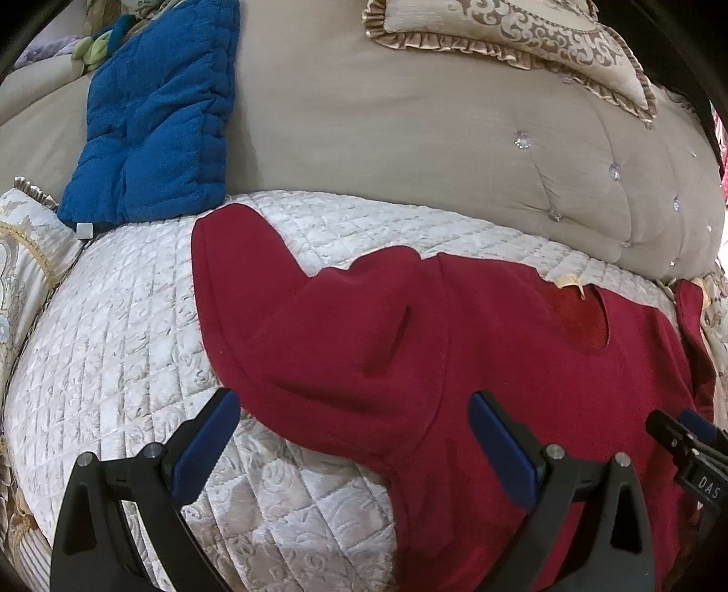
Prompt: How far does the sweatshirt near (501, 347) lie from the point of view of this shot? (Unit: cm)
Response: 18.6 centimetres.

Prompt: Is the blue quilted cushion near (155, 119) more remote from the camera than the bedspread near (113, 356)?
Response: Yes.

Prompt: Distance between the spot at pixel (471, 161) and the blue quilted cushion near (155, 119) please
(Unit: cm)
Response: 50.6 centimetres.

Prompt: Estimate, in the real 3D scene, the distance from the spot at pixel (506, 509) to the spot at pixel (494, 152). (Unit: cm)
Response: 38.4 centimetres.

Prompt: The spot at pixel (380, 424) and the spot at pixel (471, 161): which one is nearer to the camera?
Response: The spot at pixel (380, 424).

